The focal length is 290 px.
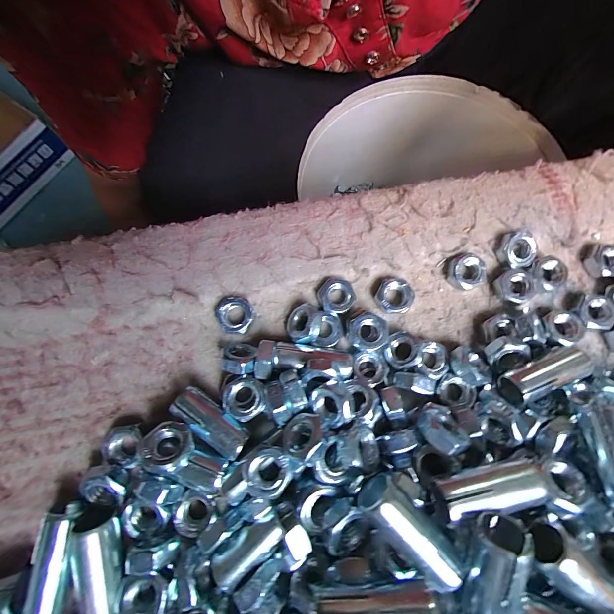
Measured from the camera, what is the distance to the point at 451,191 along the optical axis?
15.3 cm

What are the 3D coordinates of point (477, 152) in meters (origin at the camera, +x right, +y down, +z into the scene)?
(0.239, -0.217, 0.409)

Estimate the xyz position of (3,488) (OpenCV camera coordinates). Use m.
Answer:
(-0.121, 0.073, 0.116)

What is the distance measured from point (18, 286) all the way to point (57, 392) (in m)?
0.051

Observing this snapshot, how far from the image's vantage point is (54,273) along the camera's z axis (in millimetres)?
133

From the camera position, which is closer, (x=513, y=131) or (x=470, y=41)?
(x=470, y=41)

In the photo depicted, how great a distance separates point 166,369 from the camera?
0.131 m

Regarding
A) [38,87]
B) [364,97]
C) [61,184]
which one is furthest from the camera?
[61,184]

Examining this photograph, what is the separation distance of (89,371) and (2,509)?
5.9 centimetres

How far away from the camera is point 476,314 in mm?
143

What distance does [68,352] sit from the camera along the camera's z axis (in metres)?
0.126

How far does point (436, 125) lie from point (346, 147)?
0.417 ft

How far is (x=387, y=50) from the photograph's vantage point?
256 mm

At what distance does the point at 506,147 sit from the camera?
38.3 cm

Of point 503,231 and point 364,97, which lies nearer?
point 503,231

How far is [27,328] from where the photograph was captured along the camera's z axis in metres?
0.128

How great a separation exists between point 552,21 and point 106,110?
423mm

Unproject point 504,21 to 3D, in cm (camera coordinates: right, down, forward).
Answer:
(20.9, -30.2, 30.9)

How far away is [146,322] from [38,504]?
8.1 cm

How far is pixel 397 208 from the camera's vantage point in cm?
14.8

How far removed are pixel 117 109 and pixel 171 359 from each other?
225 mm

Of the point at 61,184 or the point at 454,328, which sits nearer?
the point at 454,328

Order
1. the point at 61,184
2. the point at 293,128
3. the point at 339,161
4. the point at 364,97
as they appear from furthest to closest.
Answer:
the point at 61,184 → the point at 339,161 → the point at 364,97 → the point at 293,128
